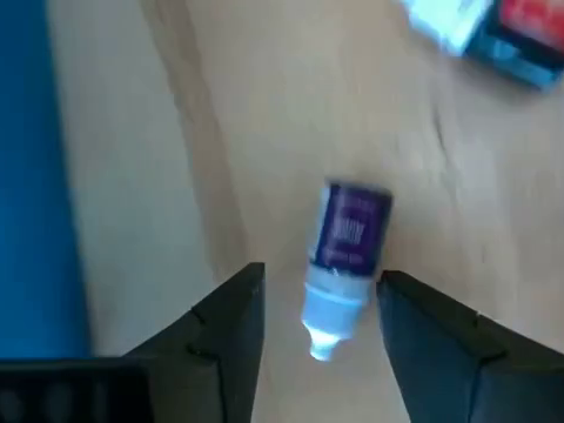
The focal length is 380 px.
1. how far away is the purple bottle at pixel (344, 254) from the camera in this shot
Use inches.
The depth is 3.9 inches.
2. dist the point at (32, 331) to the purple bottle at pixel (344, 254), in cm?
Looks like 8.7 centimetres.
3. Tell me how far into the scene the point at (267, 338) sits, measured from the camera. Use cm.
Somewhere near 12.0 centimetres.
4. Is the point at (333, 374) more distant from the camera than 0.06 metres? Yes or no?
Yes
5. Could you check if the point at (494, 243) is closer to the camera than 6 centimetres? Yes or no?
No
